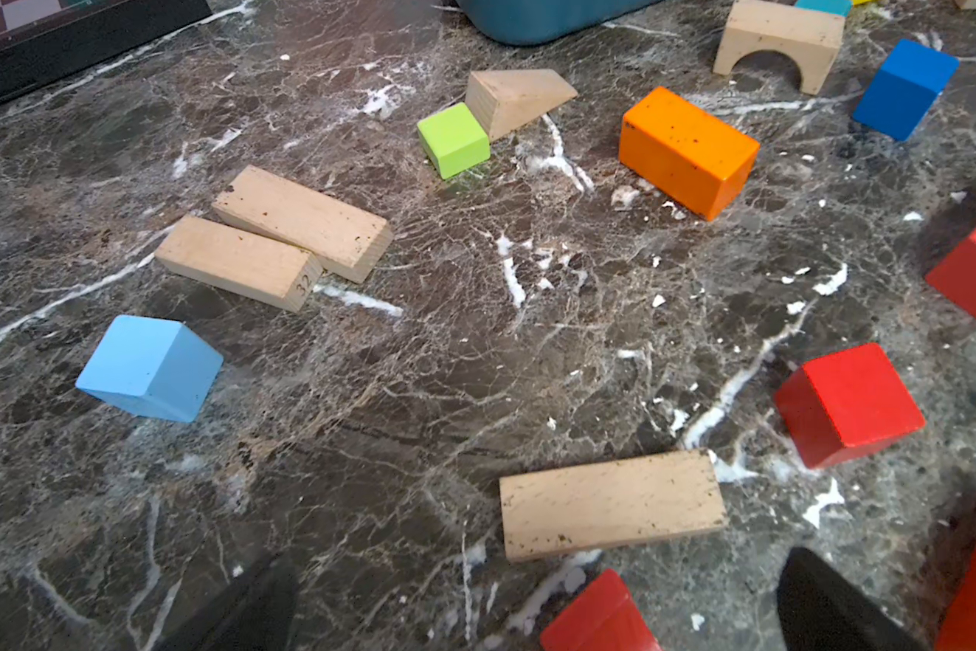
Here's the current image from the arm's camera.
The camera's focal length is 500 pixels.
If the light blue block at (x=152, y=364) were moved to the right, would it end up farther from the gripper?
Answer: Nope
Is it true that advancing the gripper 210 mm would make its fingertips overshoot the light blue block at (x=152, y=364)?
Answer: Yep
